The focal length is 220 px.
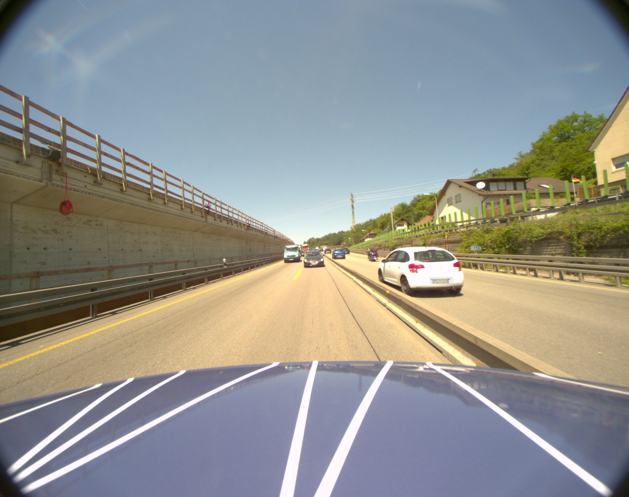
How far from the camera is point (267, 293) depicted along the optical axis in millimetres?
8844

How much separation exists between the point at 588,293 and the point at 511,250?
6105mm

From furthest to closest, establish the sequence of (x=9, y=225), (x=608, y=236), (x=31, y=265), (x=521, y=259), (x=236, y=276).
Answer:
(x=236, y=276) > (x=521, y=259) > (x=608, y=236) > (x=31, y=265) > (x=9, y=225)

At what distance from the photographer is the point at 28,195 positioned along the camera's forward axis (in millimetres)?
6741

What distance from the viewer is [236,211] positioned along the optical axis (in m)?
23.4

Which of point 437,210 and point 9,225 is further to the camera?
point 437,210

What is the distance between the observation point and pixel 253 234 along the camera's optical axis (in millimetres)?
29517

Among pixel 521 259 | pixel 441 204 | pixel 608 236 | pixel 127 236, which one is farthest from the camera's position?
pixel 441 204

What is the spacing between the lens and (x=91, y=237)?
9244mm

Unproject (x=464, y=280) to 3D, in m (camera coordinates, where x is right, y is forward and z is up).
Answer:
(3.34, 4.95, -0.66)

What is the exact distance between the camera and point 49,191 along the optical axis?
7002 mm

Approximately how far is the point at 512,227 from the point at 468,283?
12878mm

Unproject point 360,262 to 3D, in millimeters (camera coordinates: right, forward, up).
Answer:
(4960, 24308, -1284)

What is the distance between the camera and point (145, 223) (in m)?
11.9

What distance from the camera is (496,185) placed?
103 feet

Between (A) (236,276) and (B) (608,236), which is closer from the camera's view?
(B) (608,236)

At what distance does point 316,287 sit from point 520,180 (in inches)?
1496

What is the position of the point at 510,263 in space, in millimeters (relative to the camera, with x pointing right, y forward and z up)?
(9965, 11277, -617)

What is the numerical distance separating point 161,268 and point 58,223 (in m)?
5.63

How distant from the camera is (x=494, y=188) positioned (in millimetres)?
31184

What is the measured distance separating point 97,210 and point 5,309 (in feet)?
20.7

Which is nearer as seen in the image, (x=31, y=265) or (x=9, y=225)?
(x=9, y=225)

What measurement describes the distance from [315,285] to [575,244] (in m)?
11.0
